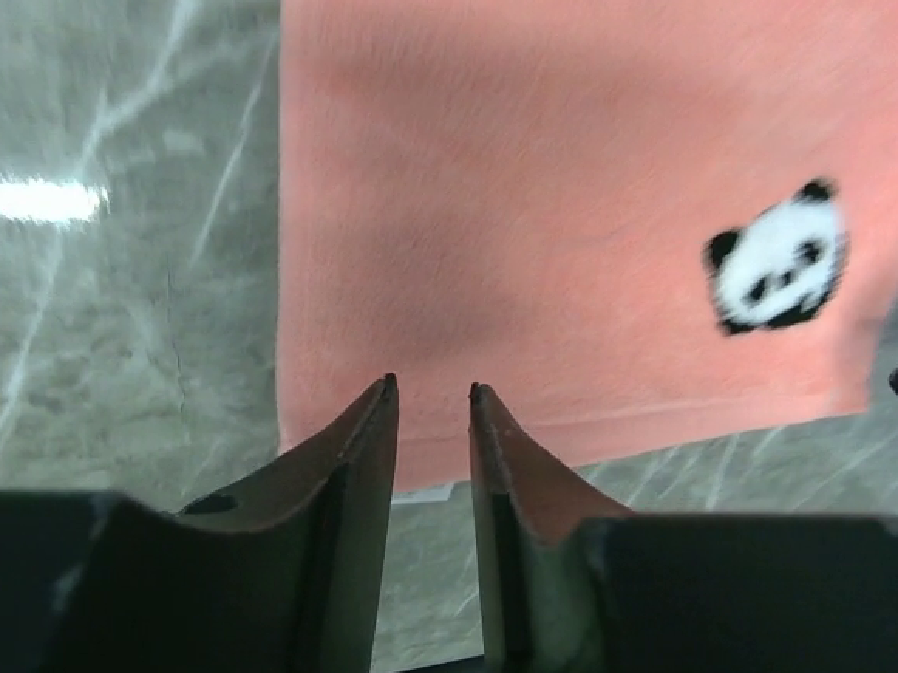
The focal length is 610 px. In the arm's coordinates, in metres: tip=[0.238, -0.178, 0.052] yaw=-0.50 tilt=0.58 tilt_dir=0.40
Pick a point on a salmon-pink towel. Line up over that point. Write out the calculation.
Salmon-pink towel: at (622, 186)
Where the gripper would land: (392, 332)
Gap right in the image ≈ 0.072 m
Gap up in the image ≈ 0.039 m
Image right, in the arm's axes = (cos(yaw), sin(yaw)) = (cos(-0.50), sin(-0.50)) = (0.878, -0.479)
Image up, in the arm's axes = (-sin(yaw), cos(yaw)) = (0.479, 0.878)
Move = gap right · image right + gap up · image up = 0.072 · (0.878, -0.479) + 0.039 · (0.479, 0.878) = (0.082, 0.000) m
New position = tip + move = (0.238, -0.178) + (0.082, 0.000) = (0.320, -0.178) m
Distance to move = √(0.082² + 0.000²) = 0.082 m
Already lined up (within 0.02 m)? 0.082 ≥ 0.02, so no
